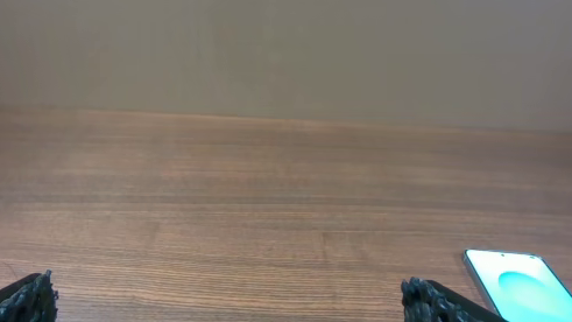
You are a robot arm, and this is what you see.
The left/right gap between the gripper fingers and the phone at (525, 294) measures 24 centimeters right.
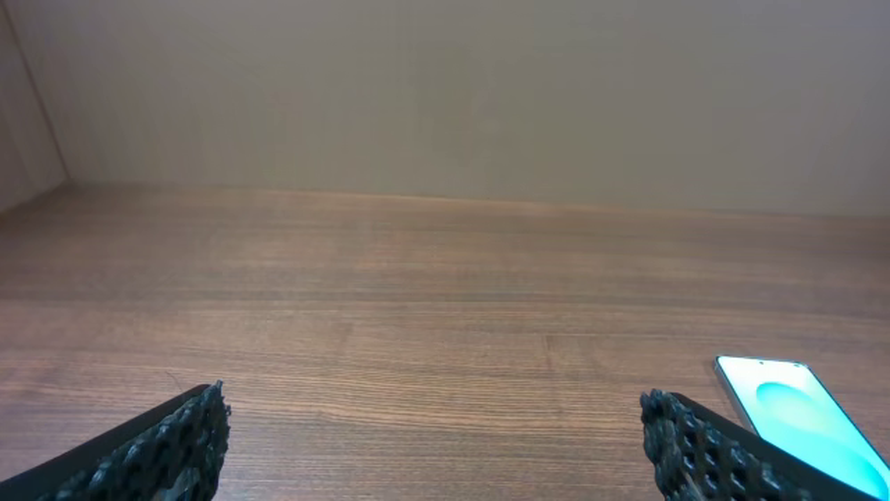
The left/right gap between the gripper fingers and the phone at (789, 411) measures 24 centimeters right.
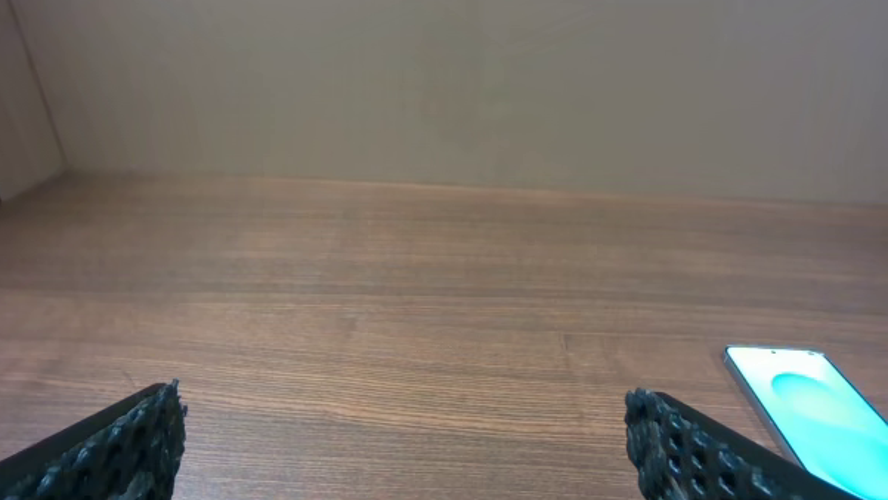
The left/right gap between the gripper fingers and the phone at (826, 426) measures 26 centimeters right.
